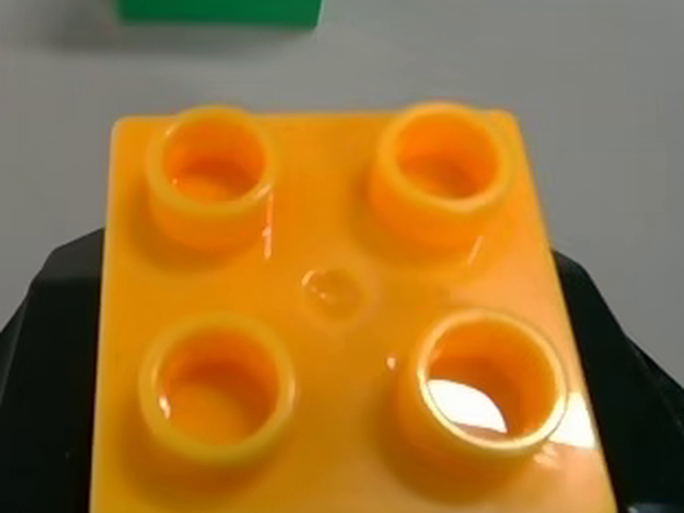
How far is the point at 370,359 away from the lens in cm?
6.3

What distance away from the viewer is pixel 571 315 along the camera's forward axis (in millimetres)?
83

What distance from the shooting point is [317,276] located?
6.6 cm

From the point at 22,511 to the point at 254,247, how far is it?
0.083 feet

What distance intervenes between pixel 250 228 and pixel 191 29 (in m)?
0.09

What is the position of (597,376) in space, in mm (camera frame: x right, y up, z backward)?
(21, -10, -78)

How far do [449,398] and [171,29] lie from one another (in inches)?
3.89

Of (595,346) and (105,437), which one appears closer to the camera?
(105,437)

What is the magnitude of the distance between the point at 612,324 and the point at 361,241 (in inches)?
1.16

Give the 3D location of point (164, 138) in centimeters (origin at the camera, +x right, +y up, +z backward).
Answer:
(-1.4, 0.9, -6.8)

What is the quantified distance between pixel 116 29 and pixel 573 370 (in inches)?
3.99

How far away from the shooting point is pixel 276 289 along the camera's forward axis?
6.5cm

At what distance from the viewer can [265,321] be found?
0.06 meters

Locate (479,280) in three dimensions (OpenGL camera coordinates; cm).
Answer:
(1.0, -0.2, -6.8)

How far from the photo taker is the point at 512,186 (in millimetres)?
68

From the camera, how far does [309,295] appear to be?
65 mm

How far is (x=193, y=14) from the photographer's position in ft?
0.46

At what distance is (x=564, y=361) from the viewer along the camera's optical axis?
0.07 meters
